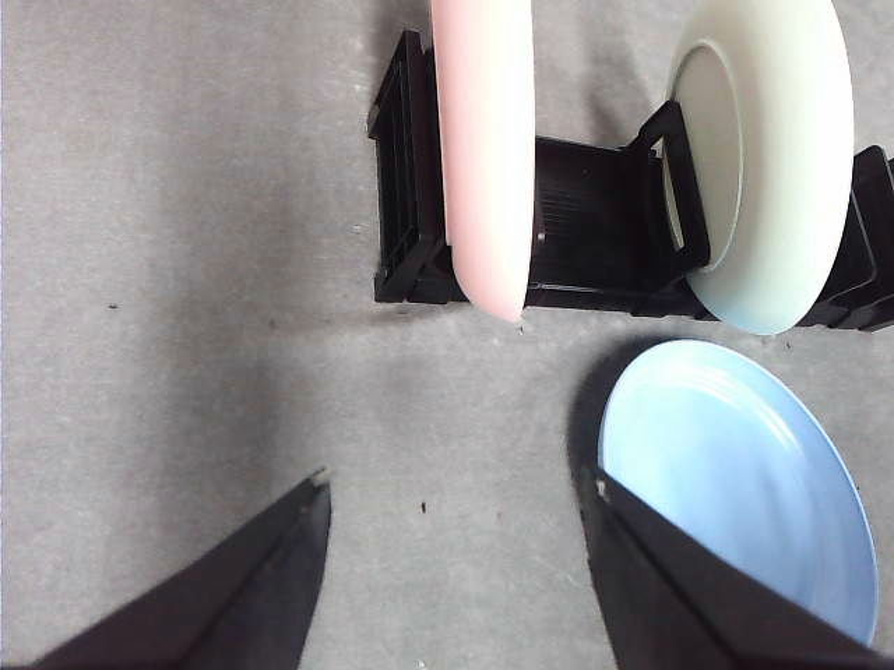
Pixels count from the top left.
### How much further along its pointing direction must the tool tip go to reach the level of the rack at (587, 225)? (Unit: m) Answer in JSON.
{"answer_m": 0.314}

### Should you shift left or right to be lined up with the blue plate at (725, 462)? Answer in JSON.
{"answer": "right"}

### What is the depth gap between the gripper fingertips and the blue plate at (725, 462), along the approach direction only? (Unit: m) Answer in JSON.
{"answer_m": 0.247}

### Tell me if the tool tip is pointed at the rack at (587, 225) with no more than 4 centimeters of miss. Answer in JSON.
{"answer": false}

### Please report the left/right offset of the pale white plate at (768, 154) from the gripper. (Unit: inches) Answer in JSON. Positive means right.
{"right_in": 5.2}

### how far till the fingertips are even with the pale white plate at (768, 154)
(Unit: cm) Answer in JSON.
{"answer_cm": 17.6}

